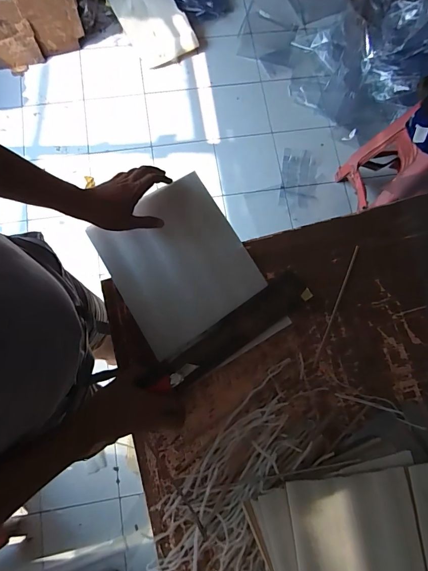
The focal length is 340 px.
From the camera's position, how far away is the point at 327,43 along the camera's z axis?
1.766 meters

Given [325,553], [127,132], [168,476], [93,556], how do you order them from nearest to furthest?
[325,553] → [168,476] → [93,556] → [127,132]

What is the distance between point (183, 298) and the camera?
0.607m

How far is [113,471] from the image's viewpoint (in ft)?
4.480

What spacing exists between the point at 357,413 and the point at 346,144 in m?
1.525

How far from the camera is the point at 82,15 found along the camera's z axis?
68.12 inches

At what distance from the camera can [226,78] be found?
1.785m

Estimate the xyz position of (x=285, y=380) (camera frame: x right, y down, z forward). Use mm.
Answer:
(121, 161, 572)

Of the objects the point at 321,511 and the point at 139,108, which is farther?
the point at 139,108

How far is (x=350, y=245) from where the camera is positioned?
24.40 inches

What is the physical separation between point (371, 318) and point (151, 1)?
1.989 m

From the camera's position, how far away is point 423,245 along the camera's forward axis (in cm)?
62.5

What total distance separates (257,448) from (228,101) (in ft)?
5.669

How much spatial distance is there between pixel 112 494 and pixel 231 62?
2139 millimetres

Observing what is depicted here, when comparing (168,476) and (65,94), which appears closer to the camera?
(168,476)

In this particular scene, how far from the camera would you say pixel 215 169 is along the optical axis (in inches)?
65.98

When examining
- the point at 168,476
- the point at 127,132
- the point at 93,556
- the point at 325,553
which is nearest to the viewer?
the point at 325,553

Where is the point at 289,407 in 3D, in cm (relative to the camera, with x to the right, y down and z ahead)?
(12.6, 20.4, 56.4)

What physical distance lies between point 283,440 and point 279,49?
2.012 meters

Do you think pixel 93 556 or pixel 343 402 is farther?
pixel 93 556

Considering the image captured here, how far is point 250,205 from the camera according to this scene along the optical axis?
164.1 centimetres

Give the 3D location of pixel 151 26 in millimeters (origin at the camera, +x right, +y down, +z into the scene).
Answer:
(-329, -1362, 1768)

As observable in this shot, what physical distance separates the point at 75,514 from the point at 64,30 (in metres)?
2.237
